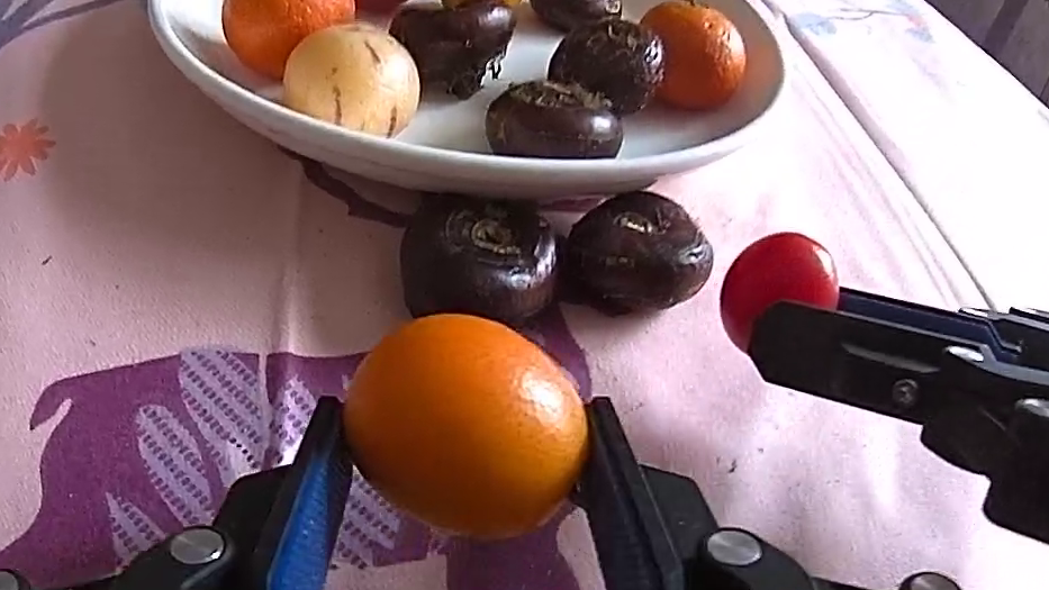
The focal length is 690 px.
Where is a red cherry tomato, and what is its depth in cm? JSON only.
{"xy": [786, 265], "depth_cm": 14.2}
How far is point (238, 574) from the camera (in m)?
0.074
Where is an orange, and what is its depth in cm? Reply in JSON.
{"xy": [468, 428], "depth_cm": 9.9}
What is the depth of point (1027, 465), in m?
0.074
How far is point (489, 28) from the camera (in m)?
0.224
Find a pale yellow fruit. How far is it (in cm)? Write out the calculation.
Position in the image: (355, 78)
Edges: (290, 54), (419, 97)
Apparent size = √((419 − 290)² + (97 − 54)²) = 136 px
True size ≈ 4.1 cm
Distance from the camera = focal length × true size / apparent size = 690 × 4.1 / 136 = 20.8 cm
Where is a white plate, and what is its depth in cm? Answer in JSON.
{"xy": [443, 154], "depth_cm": 17.1}
